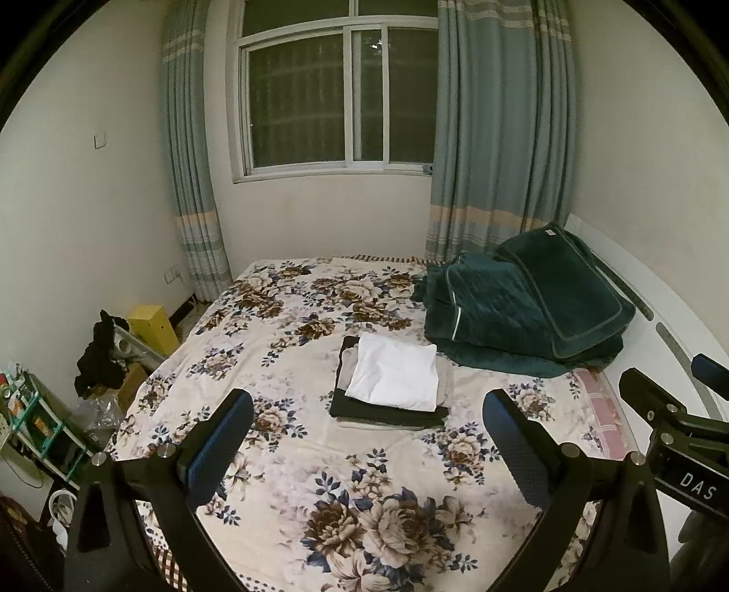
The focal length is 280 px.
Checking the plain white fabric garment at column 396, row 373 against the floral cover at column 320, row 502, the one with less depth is the floral cover.
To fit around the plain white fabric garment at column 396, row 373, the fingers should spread 8.5 in.
